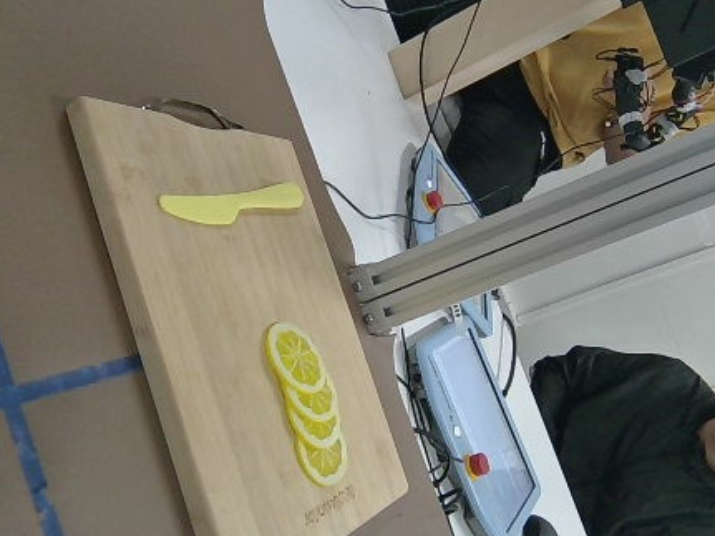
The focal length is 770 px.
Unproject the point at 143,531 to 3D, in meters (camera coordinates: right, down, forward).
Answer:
(-0.118, 0.147, 0.436)

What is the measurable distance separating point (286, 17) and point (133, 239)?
677 mm

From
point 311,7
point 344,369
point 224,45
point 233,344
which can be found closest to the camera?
point 233,344

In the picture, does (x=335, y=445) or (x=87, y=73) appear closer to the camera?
(x=87, y=73)

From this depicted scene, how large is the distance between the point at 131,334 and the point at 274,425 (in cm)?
11.9

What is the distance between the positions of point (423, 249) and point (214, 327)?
23.6 cm

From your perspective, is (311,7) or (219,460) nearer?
(219,460)

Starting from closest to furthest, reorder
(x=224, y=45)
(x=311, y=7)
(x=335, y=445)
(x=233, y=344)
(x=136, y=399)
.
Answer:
(x=136, y=399) → (x=233, y=344) → (x=335, y=445) → (x=224, y=45) → (x=311, y=7)

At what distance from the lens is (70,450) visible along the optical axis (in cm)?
41.7

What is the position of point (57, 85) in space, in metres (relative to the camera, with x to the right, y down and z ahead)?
(-0.191, -0.117, 0.509)

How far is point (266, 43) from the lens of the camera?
0.769 metres

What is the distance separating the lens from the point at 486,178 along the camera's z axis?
1.542 meters

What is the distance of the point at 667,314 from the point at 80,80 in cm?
224.5

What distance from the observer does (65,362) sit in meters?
0.436

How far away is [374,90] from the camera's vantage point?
125.8 cm

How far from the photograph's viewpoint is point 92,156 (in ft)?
1.617

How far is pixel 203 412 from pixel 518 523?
0.690 metres

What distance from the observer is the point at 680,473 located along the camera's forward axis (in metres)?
1.537

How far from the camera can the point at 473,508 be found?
0.961 m

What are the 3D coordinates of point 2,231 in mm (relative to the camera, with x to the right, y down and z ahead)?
(-192, -20, 433)

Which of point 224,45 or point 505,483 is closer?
point 224,45

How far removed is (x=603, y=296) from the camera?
2502 mm

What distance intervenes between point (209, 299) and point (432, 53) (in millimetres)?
935
